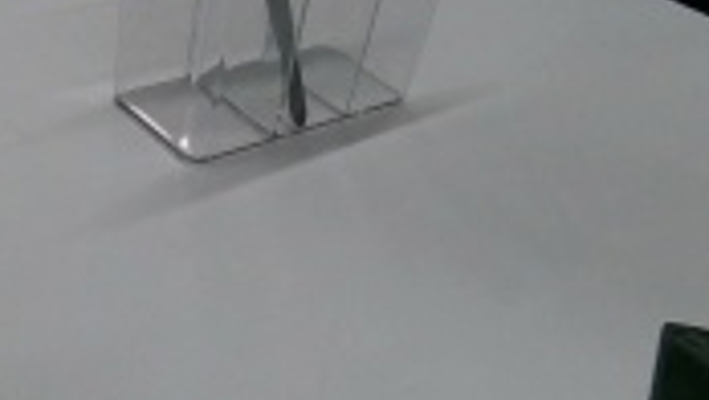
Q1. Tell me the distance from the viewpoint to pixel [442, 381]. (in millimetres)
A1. 279 mm

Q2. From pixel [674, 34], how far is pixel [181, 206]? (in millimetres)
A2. 359 mm

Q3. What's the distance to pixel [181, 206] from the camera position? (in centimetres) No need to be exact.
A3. 32 cm

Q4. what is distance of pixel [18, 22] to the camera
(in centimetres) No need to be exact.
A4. 41 cm

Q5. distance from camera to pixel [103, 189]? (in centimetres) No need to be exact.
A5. 32 cm

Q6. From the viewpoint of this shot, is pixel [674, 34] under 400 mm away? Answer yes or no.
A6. no

